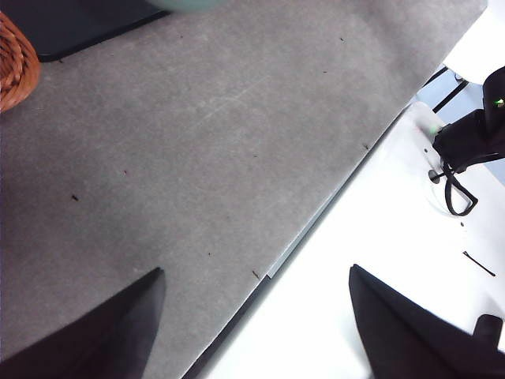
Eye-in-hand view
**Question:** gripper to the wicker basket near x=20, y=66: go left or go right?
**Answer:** left

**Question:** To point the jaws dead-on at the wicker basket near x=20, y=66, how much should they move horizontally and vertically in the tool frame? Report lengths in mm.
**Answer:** left: 150 mm; up: 64 mm

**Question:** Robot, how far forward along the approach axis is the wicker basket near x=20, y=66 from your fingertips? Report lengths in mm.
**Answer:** 132 mm

